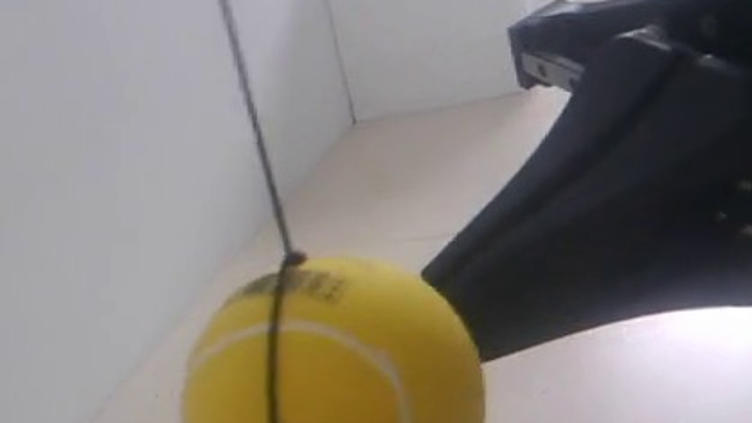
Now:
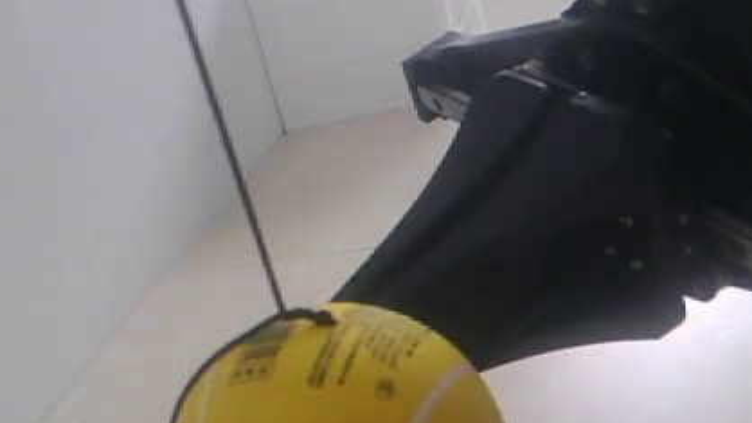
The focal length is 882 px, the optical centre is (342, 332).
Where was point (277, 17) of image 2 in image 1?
[354, 7]
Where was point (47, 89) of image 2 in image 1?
[133, 71]
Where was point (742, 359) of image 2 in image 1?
out of view
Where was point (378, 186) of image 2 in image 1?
[449, 177]
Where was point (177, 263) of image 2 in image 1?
[248, 247]
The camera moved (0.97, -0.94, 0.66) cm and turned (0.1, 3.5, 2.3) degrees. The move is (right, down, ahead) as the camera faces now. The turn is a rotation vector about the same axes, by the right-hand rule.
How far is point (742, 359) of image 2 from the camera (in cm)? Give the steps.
Same point in image 1: out of view, so can't triangulate
Depth by eye ≈ 46.7 cm
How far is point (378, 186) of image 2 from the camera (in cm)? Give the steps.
Same point in image 1: (449, 177)
Lens distortion: small
Without the rotation = (449, 177) rotated by (-0.1, -3.5, -2.3) degrees = (388, 176)
Disparity in x = 388 - 378 = 10 px
Pixels from centre = 388 - 342 = 46 px
Depth = (focal length * move right - pixels from centre * move ahead) / disparity = (882 * 0.97 - 46 * 0.66) / 10 = (855.54 - 30.36) / 10 = 825.18 / 10 = 82.5 cm
